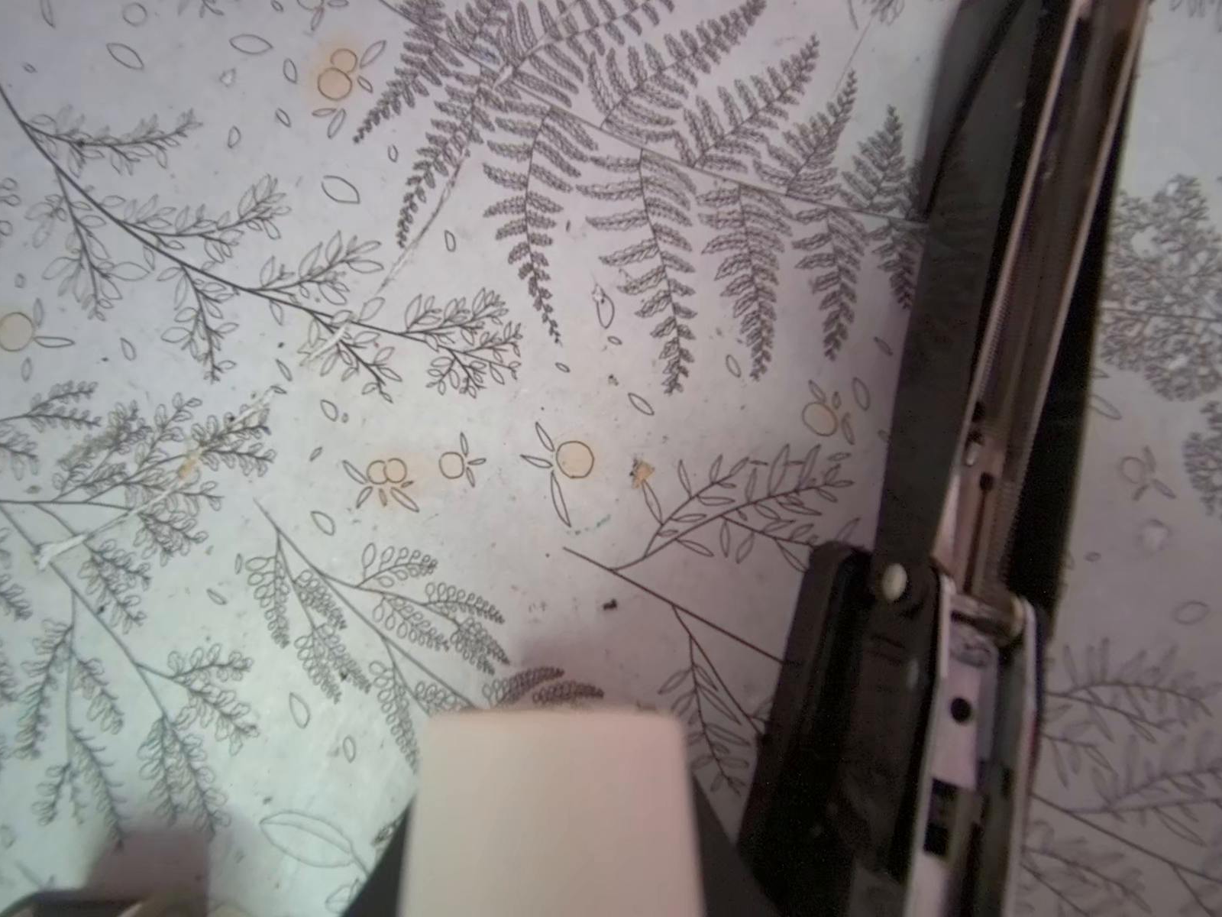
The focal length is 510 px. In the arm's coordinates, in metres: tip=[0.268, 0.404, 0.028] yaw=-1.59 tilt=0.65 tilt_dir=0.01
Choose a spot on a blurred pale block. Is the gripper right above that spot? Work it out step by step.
Blurred pale block: at (551, 811)
Going straight down, the gripper lands at: (555, 739)
Error right in the image ≈ 0.000 m
Error up in the image ≈ 0.002 m
Image right, in the arm's axes = (cos(yaw), sin(yaw)) = (cos(-1.59), sin(-1.59)) = (-0.019, -1.000)
Image up, in the arm's axes = (-sin(yaw), cos(yaw)) = (1.000, -0.019)
Move = error right × image right + error up × image up = 0.000 × (-0.019, -1.000) + 0.002 × (1.000, -0.019) = (0.002, 0.000) m
Goal = tip + move = (0.268, 0.404) + (0.002, 0.000) = (0.270, 0.404) m
Length of the move = √(0.002² + 0.000²) = 0.002 m
Lined up (within 0.02 m)? 0.002 < 0.02, so yes
